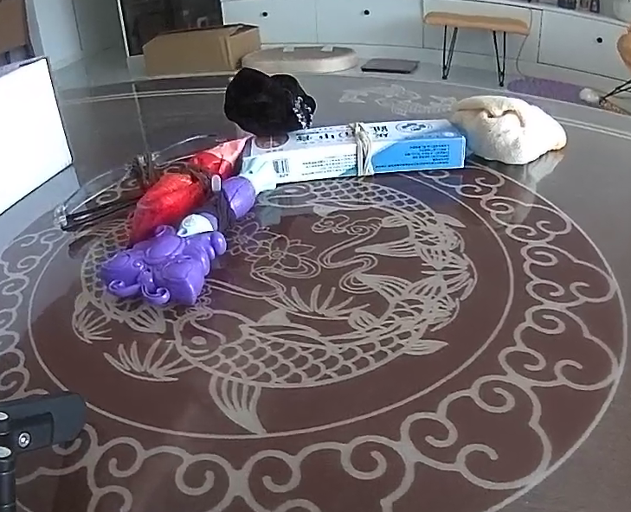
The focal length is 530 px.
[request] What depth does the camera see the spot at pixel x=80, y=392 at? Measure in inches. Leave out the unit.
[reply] 7.8
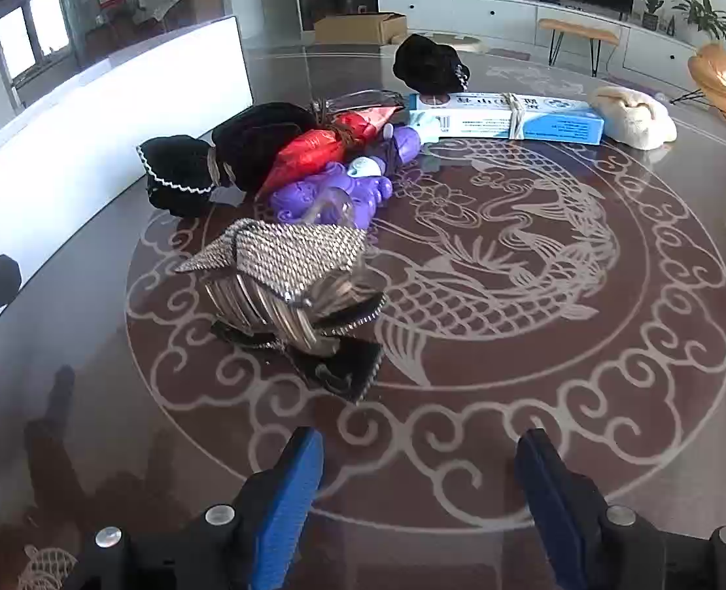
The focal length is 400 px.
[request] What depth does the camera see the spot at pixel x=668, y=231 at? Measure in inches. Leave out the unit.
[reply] 7.1
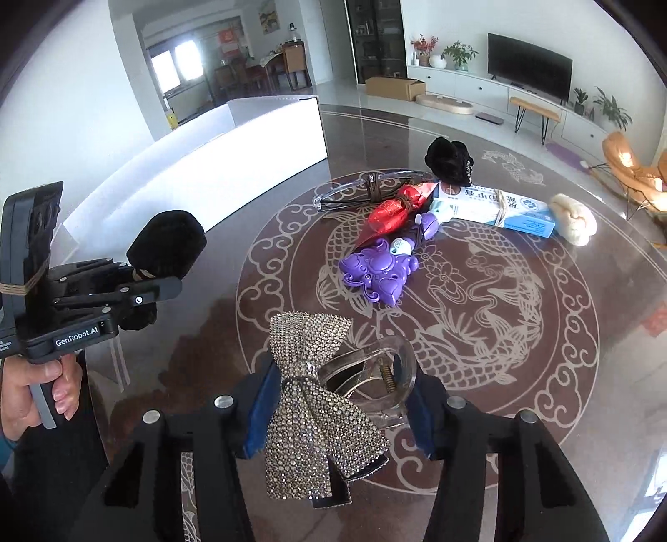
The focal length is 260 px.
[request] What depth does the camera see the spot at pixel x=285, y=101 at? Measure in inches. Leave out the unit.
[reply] 11.9
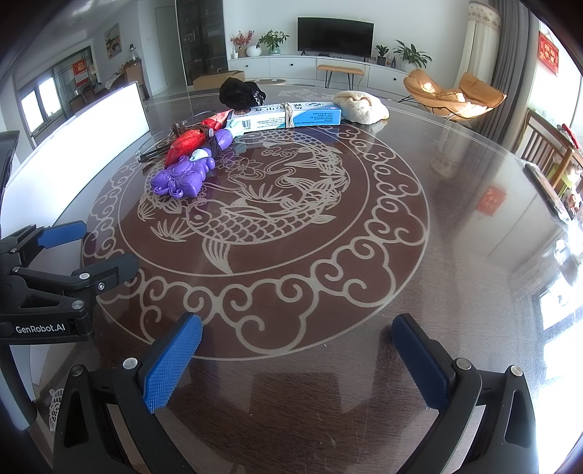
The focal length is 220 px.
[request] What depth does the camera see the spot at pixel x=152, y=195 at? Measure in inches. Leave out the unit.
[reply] 7.0
